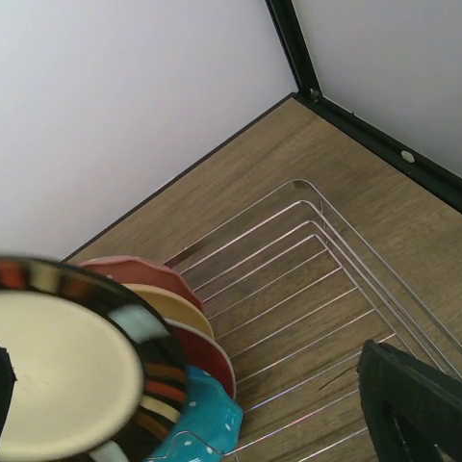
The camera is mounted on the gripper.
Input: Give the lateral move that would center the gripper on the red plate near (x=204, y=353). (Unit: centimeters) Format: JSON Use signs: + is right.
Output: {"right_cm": 1.9}
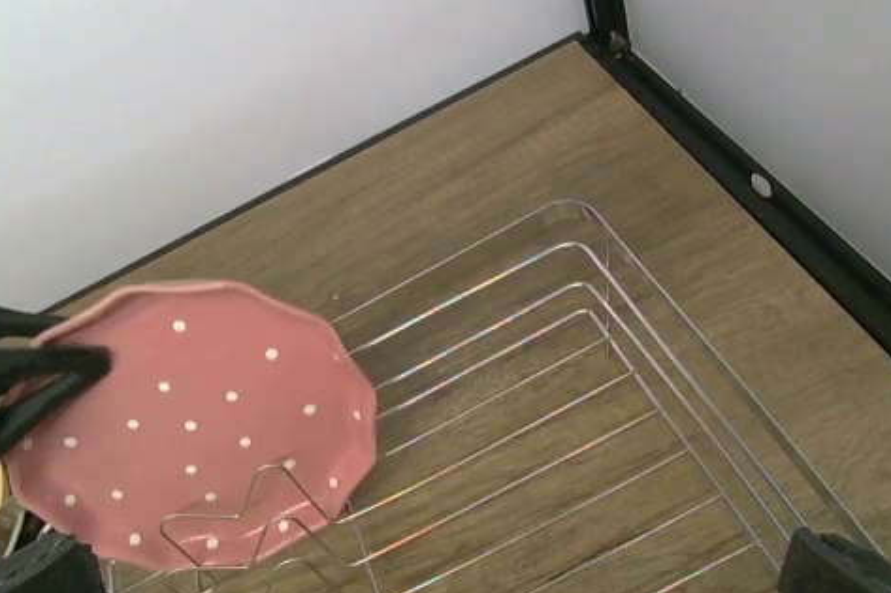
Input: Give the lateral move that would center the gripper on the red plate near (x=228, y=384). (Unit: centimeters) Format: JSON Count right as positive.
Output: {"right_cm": -11.5}
